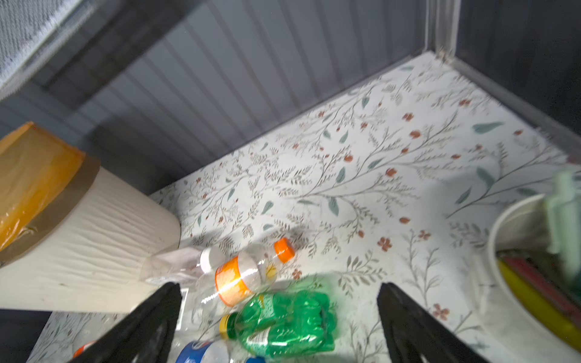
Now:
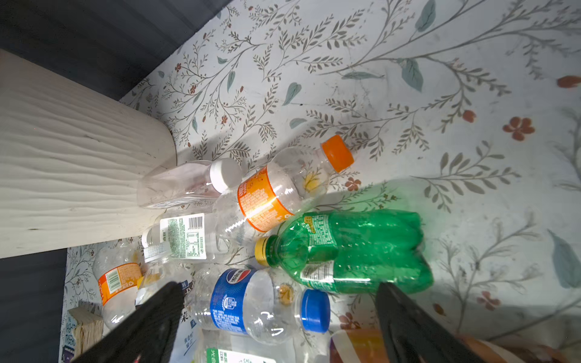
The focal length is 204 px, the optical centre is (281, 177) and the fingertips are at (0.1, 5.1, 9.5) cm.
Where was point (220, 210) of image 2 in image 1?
[200, 286]
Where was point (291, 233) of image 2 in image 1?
[248, 308]
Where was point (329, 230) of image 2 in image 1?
[272, 305]
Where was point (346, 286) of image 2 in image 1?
[276, 348]
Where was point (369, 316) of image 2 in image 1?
out of view
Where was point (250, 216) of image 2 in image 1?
[221, 291]
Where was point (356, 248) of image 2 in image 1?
[286, 319]
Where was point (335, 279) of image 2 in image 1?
[268, 342]
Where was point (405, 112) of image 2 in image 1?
[329, 228]
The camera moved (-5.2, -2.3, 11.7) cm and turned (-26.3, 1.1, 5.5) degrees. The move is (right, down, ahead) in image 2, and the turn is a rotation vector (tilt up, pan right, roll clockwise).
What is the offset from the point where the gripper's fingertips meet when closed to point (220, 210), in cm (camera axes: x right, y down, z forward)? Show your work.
Same point in image 1: (200, 286)
Lens distortion: small, but non-square pixels can throw off triangulation
Depth by eye ≈ 23.1 cm
Right of the camera ≈ -7.0 cm
Down from the camera ≈ 3.5 cm
Offset = (right, down, depth) − fingertips = (-7.0, 3.5, 23.1) − (0.1, 5.1, 9.5) = (-7.1, -1.6, 13.6) cm
Between the fingers? no
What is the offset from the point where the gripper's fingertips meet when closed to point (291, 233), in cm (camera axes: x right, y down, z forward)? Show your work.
Same point in image 1: (248, 308)
Lens distortion: small
Without the rotation = (248, 308) rotated by (26.3, -1.1, -5.5) degrees = (256, 202)
Disparity in x = 256 − 291 = -35 px
Pixels from centre = 256 − 281 = -25 px
Depth = (focal length × move right − pixels from centre × move ahead) ÷ disparity = (204 × (-5.2) − (-25) × 11.7) ÷ (-35) = (-1060.8 − (-292.5)) ÷ (-35) = -768.3 ÷ (-35) = 22.0 cm
Right of the camera ≈ 1.1 cm
Down from the camera ≈ 5.6 cm
Offset = (right, down, depth) − fingertips = (1.1, 5.6, 22.0) − (0.1, 5.1, 9.5) = (1.0, 0.5, 12.5) cm
Between the fingers? no
